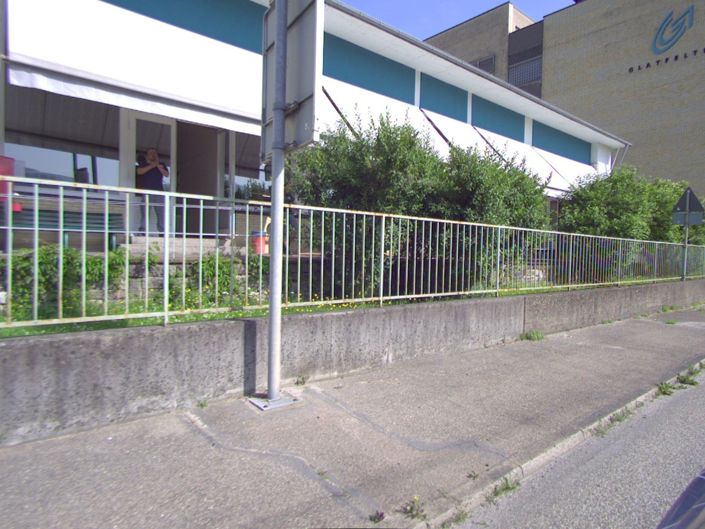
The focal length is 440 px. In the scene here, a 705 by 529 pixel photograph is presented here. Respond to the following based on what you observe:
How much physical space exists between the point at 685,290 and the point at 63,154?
22.7 meters

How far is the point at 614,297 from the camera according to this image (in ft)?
31.0

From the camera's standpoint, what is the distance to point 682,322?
9.86m

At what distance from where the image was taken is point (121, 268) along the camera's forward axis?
615cm

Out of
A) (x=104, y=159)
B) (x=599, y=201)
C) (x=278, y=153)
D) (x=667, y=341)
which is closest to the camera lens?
(x=278, y=153)

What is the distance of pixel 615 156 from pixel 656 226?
50.7 feet

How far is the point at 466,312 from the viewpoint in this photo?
6109 millimetres

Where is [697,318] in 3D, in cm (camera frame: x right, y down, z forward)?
(835, 127, 1046)

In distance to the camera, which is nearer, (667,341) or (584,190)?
(667,341)

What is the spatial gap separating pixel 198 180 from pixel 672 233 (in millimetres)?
14862

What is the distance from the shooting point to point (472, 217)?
769cm

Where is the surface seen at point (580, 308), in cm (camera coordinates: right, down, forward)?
(442, 82, 838)

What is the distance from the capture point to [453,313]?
597 cm

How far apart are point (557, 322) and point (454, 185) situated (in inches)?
118

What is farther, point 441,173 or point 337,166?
point 441,173

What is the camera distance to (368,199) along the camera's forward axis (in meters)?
7.06

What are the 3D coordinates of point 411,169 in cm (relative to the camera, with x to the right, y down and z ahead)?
(110, -168, 806)

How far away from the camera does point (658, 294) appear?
1107 cm

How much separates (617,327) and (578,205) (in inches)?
262

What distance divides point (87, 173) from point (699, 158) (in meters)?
30.6

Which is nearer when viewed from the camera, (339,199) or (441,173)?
(339,199)

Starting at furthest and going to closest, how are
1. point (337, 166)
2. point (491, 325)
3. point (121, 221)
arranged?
1. point (121, 221)
2. point (337, 166)
3. point (491, 325)

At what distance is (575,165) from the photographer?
2028 centimetres
